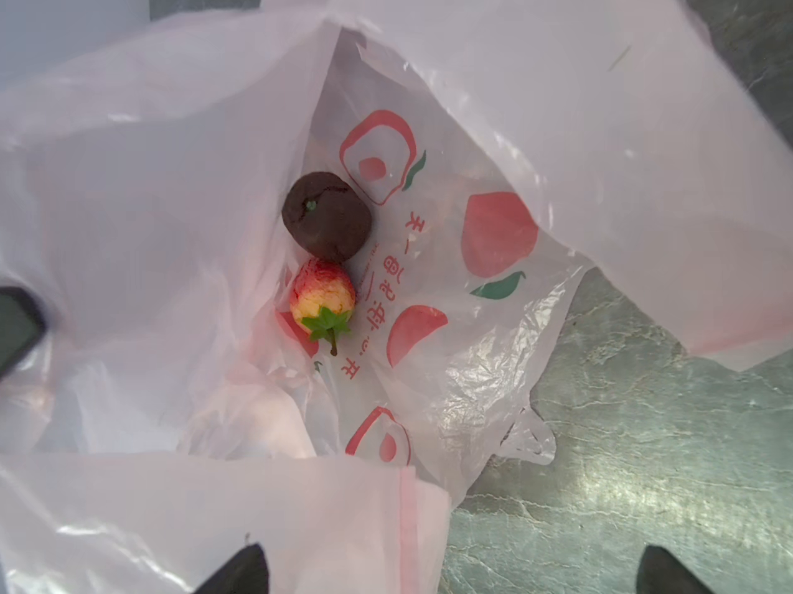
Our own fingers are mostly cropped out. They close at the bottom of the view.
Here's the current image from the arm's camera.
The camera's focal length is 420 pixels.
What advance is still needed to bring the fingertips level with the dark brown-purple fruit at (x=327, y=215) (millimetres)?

235 mm

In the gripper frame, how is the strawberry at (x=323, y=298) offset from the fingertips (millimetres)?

94 mm to the left, 27 mm down and 225 mm forward

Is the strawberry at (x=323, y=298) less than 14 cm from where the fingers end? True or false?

false

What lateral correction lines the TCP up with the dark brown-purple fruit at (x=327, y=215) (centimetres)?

8.7 cm to the left

